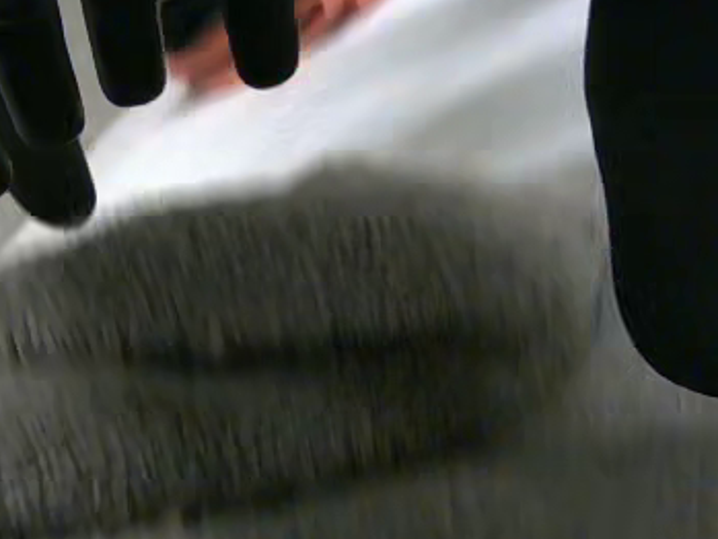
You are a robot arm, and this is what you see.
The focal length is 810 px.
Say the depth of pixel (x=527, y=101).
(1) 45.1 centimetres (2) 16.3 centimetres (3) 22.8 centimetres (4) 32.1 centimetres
4
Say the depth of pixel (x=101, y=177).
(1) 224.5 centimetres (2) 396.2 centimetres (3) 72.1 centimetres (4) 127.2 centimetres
3
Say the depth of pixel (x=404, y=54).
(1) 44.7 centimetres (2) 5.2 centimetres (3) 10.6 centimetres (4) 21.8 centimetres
1
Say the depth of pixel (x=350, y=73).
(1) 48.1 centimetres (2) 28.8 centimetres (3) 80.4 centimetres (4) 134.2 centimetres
1
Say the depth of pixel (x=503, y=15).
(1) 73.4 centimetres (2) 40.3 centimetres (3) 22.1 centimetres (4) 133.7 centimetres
2
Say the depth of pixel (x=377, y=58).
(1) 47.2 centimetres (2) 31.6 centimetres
1
